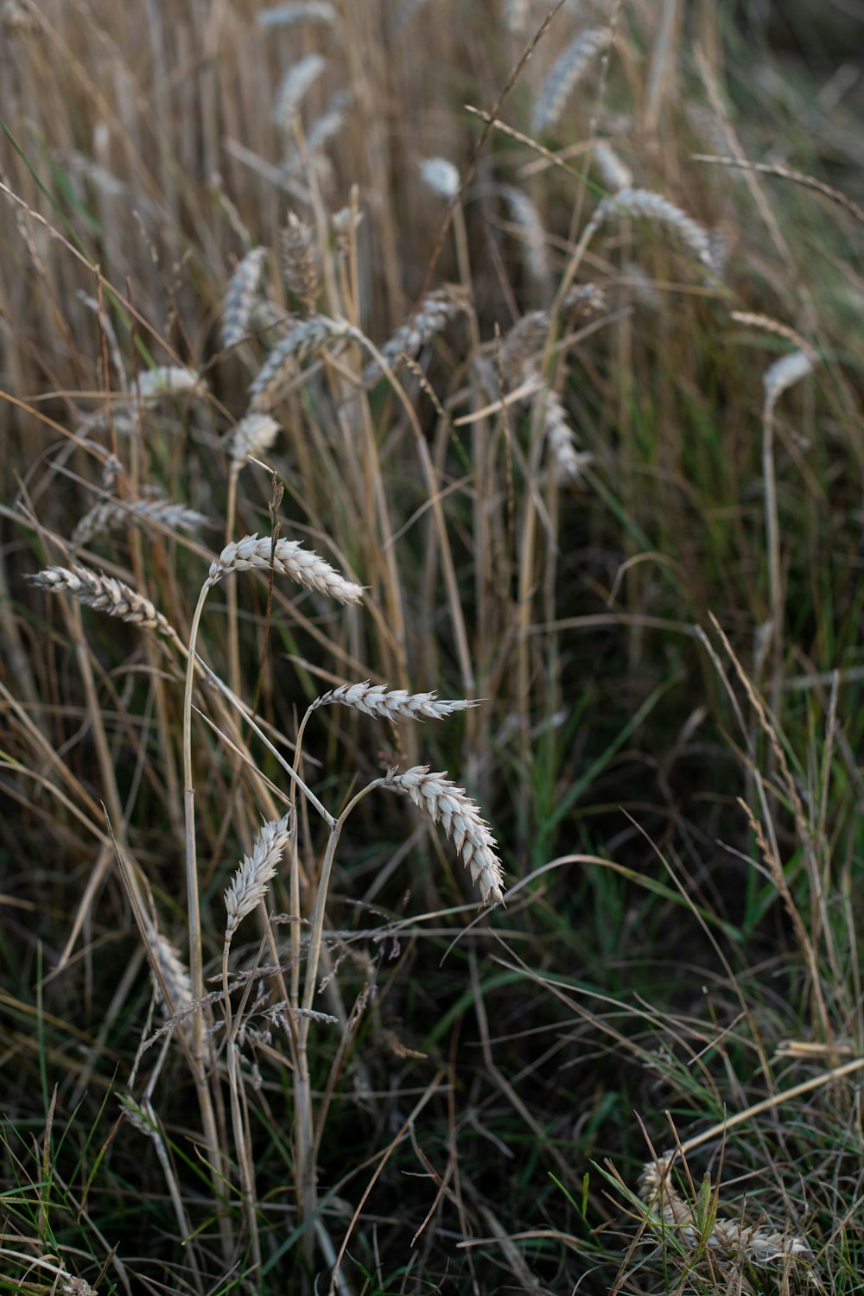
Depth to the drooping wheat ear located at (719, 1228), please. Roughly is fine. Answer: It's about 0.70 meters away.
